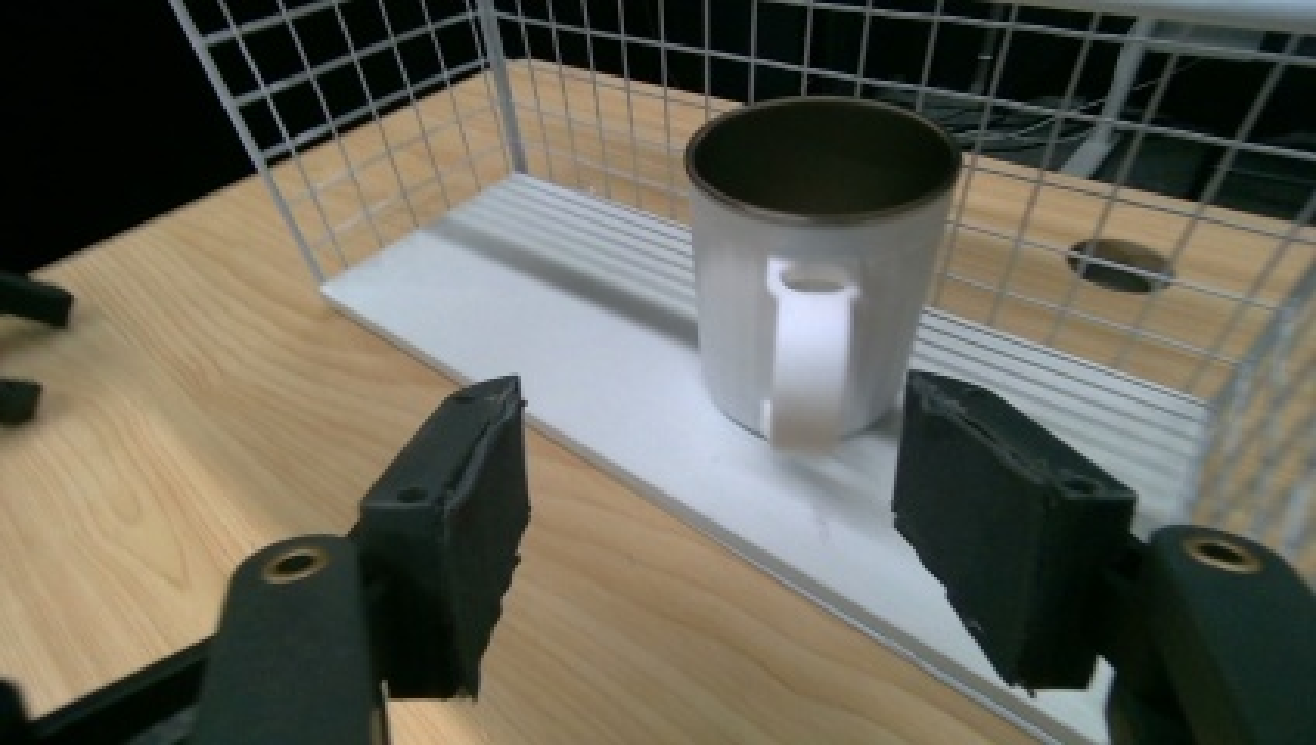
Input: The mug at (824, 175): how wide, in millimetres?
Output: Approximately 73 mm
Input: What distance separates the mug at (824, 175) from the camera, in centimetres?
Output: Approximately 25.5 cm
